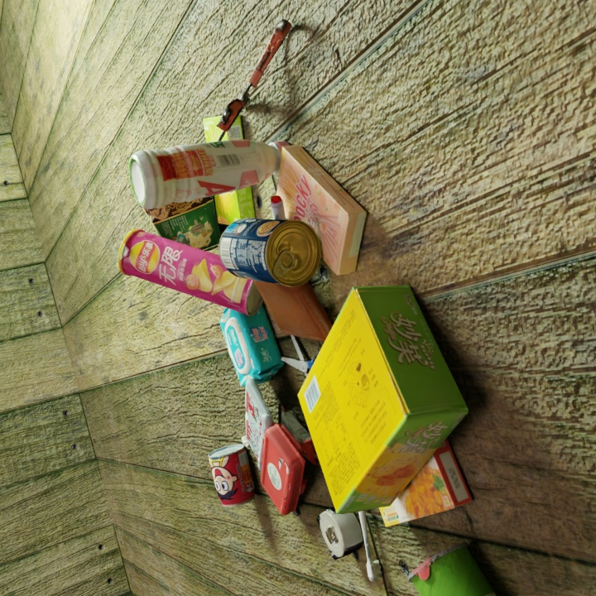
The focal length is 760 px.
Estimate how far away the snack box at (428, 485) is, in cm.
83.3
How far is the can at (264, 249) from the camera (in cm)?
89.4
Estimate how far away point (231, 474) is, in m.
1.29
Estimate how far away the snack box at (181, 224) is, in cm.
117.6
